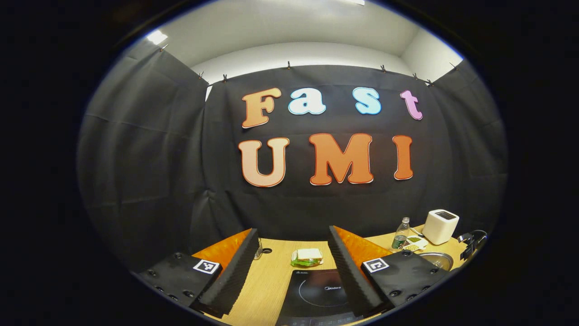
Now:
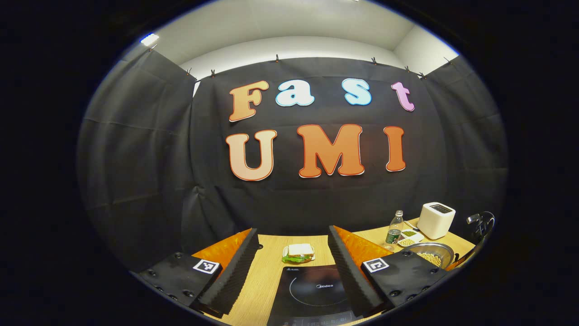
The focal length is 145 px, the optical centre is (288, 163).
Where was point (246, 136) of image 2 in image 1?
[258, 143]
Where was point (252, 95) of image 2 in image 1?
[265, 102]
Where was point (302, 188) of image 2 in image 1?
[312, 195]
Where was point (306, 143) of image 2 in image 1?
[318, 151]
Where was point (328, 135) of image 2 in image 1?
[339, 143]
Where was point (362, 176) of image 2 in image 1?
[371, 184]
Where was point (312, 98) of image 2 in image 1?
[323, 107]
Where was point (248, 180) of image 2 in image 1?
[259, 186]
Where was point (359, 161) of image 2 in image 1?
[369, 170]
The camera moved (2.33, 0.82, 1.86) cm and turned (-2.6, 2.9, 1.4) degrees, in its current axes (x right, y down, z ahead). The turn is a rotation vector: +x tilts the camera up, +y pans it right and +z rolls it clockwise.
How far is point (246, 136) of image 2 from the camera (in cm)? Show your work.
Same point in image 1: (258, 143)
Lens distortion: small
With the camera's turn undone = (258, 143) rotated by (2.6, -2.9, -1.4) degrees = (249, 137)
Shift in x = 249 - 246 = 3 px, too small to triangulate
Depth ≈ 75.9 cm
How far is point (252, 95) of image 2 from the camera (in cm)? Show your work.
Same point in image 1: (265, 102)
Lens distortion: too large to triangulate
Depth ≈ 77.6 cm
